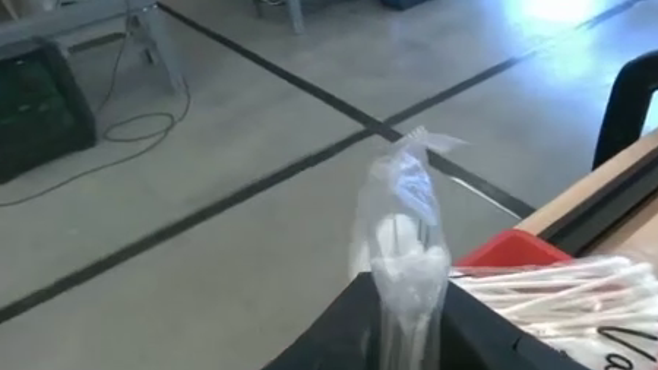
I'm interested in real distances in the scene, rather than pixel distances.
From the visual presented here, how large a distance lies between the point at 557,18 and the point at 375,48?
3.649 ft

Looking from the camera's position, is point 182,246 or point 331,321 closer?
point 331,321

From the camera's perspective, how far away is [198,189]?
6.514 feet

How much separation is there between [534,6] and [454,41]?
2.347ft

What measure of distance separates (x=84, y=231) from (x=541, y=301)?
79.19 inches

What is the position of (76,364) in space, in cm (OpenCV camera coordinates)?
(-72.5, 51.9, 138.6)

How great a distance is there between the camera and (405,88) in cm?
236.9

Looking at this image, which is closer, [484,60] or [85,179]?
[85,179]

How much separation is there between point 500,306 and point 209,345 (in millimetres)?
1313

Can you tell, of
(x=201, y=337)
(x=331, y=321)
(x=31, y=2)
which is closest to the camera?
(x=331, y=321)

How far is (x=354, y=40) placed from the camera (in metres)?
3.010

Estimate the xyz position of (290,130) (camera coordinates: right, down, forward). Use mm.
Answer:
(-175, -249, 2230)

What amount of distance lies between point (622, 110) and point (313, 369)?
42.5 cm

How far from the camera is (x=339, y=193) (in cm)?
178.2

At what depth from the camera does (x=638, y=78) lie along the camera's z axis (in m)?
0.373

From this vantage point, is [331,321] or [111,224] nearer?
[331,321]

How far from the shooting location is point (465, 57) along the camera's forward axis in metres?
2.542

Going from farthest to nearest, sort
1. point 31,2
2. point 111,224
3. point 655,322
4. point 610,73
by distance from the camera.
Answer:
point 31,2 → point 610,73 → point 111,224 → point 655,322

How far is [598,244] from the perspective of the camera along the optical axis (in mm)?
271

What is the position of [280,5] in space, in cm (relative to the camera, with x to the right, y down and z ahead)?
(-37.5, -140.5, 380.0)

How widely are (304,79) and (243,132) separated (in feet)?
1.832

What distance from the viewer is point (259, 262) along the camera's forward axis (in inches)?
62.15

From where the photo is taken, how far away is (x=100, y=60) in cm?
313.2
